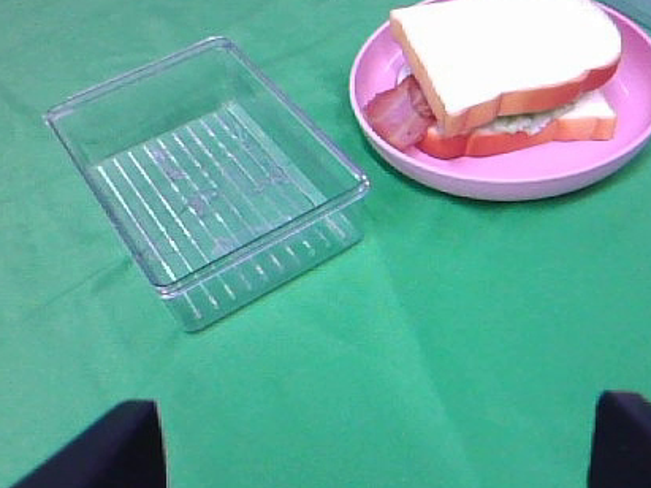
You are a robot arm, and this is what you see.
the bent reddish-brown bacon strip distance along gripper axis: 40.4 centimetres.
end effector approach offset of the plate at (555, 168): 38.2 centimetres.
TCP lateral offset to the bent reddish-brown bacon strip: Right 2.3 centimetres.
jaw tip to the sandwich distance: 40.9 centimetres.
